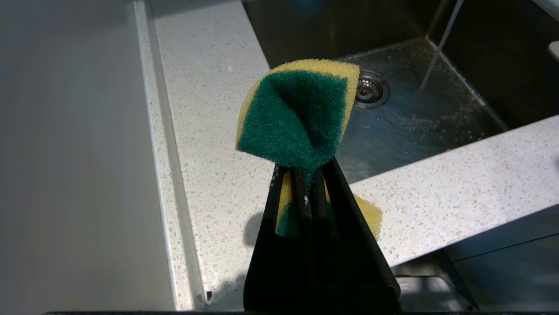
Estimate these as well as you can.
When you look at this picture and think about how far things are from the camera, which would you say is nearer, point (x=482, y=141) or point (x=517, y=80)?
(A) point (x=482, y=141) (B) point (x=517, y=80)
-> (A)
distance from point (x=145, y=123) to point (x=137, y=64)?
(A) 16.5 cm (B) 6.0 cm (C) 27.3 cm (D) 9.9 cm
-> (D)
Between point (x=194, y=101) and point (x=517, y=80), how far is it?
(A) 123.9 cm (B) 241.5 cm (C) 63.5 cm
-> (C)
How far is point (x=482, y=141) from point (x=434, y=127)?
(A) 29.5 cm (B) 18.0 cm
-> (A)
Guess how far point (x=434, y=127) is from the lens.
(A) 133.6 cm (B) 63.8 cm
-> (B)
